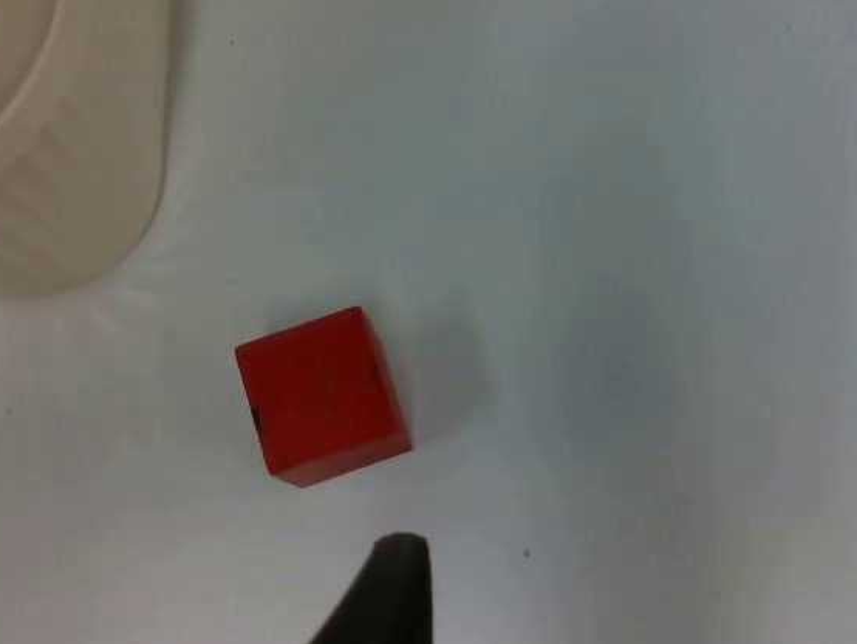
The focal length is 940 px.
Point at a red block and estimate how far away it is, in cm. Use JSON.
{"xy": [320, 392], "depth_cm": 33.8}
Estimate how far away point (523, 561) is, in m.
0.370
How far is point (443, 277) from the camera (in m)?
0.400
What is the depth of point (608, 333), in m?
0.390
